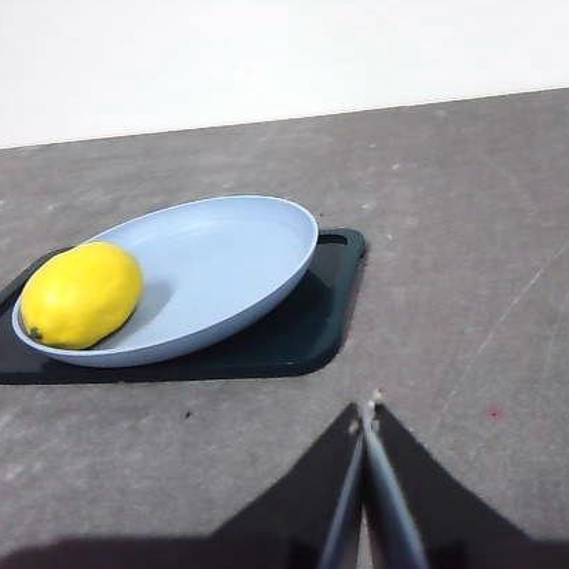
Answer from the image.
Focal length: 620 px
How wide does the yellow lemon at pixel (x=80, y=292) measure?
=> Somewhere near 7.5 centimeters.
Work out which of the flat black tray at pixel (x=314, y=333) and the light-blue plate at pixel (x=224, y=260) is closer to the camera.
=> That's the flat black tray.
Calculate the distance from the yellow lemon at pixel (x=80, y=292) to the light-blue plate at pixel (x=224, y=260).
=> Roughly 11.1 centimeters.
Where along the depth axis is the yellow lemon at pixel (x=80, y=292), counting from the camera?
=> Around 35.5 centimeters.
